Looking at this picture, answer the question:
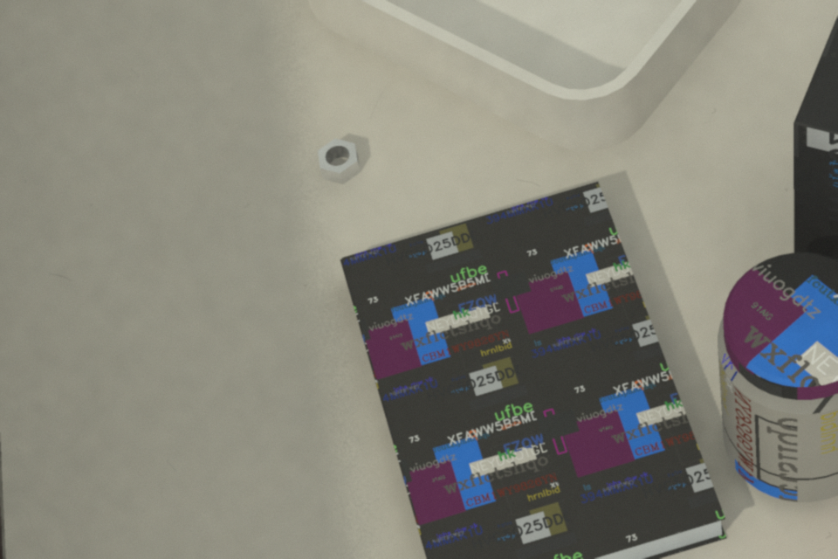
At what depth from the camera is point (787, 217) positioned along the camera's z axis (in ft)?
3.61

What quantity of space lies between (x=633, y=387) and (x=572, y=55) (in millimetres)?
211

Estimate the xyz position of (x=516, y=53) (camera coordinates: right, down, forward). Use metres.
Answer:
(0.051, -0.117, 1.173)

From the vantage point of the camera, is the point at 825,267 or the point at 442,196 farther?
the point at 442,196

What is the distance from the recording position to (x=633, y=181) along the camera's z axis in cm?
112.4

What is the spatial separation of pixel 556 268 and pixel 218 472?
0.19 meters

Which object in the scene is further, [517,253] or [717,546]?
[517,253]

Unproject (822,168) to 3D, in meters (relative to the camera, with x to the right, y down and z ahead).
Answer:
(0.171, -0.047, 0.957)

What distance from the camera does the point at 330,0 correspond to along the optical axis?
1.18 metres

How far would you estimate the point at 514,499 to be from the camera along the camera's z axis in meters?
1.02

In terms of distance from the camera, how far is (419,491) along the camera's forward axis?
1025mm

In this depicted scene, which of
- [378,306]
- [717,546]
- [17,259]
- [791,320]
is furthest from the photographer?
[17,259]

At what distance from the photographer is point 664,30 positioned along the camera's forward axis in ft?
3.66

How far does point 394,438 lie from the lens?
1042mm

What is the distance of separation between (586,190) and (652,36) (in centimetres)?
11.3

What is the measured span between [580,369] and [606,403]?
0.072 feet

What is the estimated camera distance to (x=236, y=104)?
3.889 ft

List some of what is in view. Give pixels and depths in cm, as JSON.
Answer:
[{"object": "nut", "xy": [337, 152], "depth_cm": 115.4}]
